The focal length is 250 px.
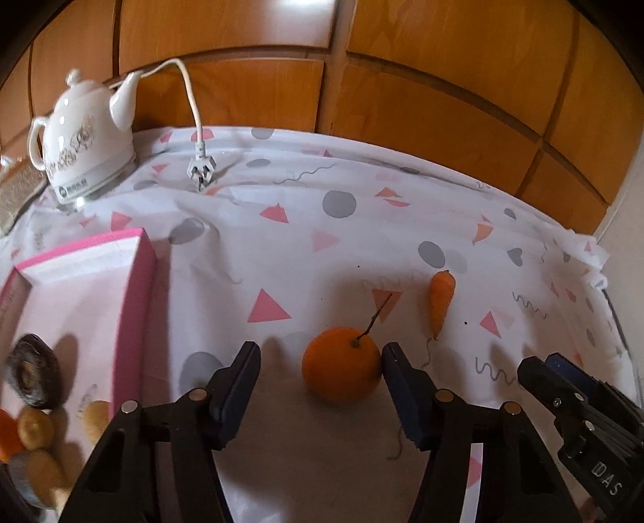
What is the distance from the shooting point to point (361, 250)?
205 mm

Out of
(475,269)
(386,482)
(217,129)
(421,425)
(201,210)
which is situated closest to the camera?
(421,425)

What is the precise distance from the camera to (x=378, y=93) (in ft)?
0.879

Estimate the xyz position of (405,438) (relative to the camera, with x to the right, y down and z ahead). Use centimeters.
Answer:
(4.8, 8.9, 11.1)

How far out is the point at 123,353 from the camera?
90 mm

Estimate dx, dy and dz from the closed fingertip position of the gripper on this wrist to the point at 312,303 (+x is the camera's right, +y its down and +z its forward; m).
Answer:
(-0.004, -0.019, 0.033)

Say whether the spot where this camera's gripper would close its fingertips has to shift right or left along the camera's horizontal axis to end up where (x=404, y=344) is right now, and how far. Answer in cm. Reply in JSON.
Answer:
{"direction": "right", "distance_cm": 5.7}

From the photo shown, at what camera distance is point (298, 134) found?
0.290 m

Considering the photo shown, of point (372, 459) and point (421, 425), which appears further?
point (372, 459)

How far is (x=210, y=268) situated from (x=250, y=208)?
0.078 m

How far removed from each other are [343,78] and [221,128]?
18.5 cm

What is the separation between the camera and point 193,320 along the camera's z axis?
0.127 m

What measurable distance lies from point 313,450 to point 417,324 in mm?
113

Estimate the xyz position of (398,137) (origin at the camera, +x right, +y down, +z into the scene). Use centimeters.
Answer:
(12.0, -21.5, 31.4)

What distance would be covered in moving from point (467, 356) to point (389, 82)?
34.8 centimetres

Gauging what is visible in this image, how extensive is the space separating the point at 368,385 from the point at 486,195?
38.3 centimetres

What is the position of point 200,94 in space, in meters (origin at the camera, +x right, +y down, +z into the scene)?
(-0.182, -0.283, 0.265)

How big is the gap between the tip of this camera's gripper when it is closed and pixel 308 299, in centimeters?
4.2

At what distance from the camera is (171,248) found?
0.525ft

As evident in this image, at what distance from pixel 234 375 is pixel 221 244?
12.1cm

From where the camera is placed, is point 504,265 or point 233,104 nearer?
point 504,265

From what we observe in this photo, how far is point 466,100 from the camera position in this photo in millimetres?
247

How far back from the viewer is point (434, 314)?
0.550ft

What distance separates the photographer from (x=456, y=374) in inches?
5.66

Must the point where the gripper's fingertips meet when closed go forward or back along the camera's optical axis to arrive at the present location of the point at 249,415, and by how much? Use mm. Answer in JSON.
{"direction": "back", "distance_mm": 25}

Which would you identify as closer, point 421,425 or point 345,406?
point 421,425

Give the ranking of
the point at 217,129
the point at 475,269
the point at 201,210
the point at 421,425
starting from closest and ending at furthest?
the point at 421,425 → the point at 201,210 → the point at 475,269 → the point at 217,129
